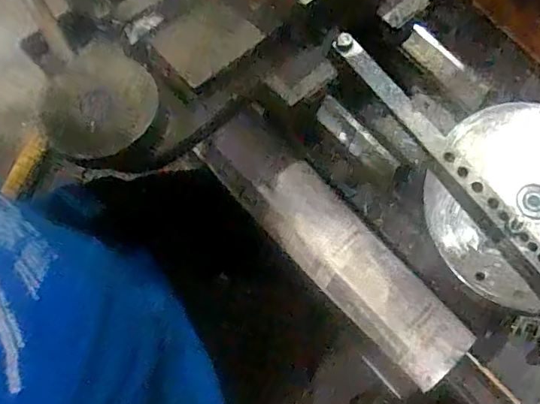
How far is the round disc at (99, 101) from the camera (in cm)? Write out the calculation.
Endpoints: (40, 101), (159, 101)
Real size: about 9.9 cm
Size in pixels = 159 - 40 = 119 px
Focal length: about 510 px
Depth = focal length * real size / size in pixels = 510 * 9.9 / 119 = 42.4 cm
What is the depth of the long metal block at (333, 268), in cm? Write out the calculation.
Endpoints: (219, 129), (452, 369)
Real size: about 36.3 cm
Size in pixels = sqrt((452 - 219)^2 + (369 - 129)^2) = 334 px
Depth = focal length * real size / size in pixels = 510 * 36.3 / 334 = 55.4 cm
